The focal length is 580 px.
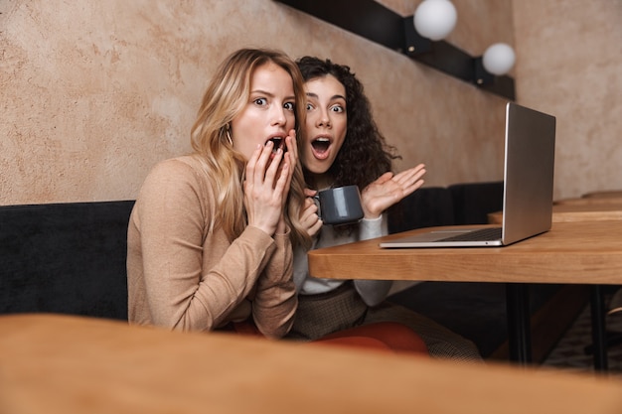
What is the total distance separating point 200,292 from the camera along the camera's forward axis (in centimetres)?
107

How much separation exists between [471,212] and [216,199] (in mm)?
2309

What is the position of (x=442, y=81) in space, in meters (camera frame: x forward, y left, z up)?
(3.66, -0.84, 0.80)

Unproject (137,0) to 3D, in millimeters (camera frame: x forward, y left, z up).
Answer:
(1544, 465, 555)

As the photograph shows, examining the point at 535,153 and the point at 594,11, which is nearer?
the point at 535,153

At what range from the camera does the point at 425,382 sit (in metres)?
0.23

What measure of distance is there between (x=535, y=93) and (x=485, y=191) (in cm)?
194

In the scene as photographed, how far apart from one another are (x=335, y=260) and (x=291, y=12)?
1392mm

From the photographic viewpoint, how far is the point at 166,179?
1107 millimetres

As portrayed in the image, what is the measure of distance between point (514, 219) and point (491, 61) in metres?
3.32

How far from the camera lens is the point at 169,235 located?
107 centimetres

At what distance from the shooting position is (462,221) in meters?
3.14

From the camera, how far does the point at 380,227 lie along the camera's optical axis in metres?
1.65

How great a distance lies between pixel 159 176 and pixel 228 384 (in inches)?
35.8

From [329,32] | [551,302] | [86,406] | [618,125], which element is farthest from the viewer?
[618,125]

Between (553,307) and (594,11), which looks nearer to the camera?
(553,307)

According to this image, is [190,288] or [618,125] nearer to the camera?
[190,288]

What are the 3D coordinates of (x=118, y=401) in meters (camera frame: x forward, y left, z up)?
(0.25, 0.08, -0.08)

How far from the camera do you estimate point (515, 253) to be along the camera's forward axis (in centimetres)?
93

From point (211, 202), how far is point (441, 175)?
2.56 meters

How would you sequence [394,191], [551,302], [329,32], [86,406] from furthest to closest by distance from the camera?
[551,302] > [329,32] > [394,191] > [86,406]

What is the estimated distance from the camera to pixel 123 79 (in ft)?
4.94

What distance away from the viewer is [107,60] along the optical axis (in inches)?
57.6
